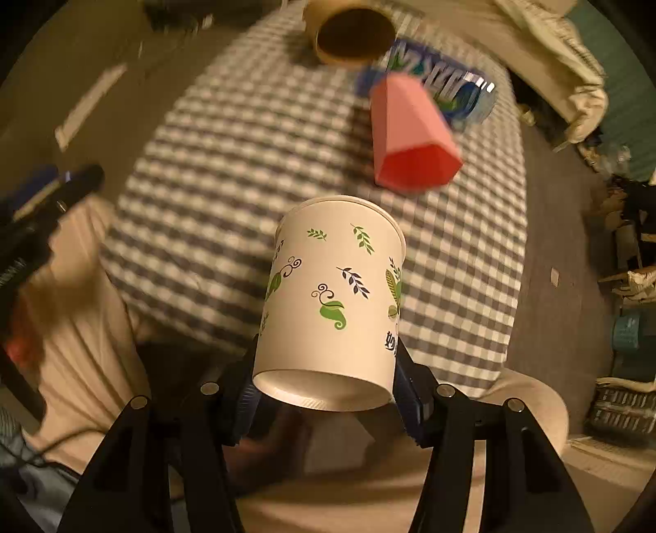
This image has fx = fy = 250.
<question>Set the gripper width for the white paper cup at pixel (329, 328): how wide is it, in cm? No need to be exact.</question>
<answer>Approx. 5cm</answer>
